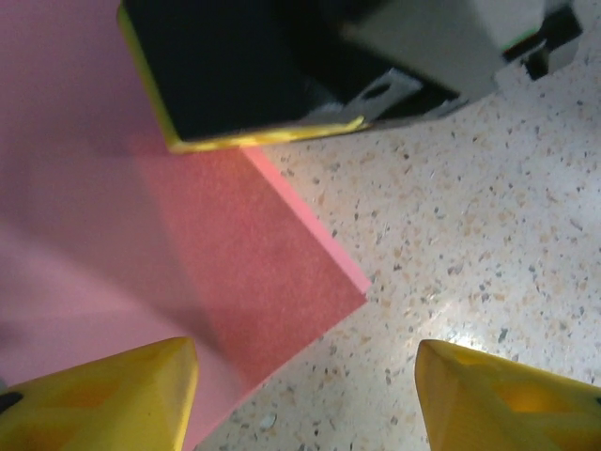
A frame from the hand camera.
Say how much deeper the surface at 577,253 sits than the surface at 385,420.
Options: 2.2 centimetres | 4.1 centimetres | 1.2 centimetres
2.2 centimetres
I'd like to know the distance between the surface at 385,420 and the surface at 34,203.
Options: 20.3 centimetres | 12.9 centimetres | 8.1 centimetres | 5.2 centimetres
12.9 centimetres
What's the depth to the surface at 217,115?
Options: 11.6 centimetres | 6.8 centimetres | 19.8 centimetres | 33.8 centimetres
6.8 centimetres
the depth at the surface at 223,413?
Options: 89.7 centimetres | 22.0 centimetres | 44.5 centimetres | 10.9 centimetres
10.9 centimetres
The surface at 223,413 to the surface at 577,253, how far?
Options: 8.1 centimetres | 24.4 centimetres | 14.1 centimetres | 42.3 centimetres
14.1 centimetres
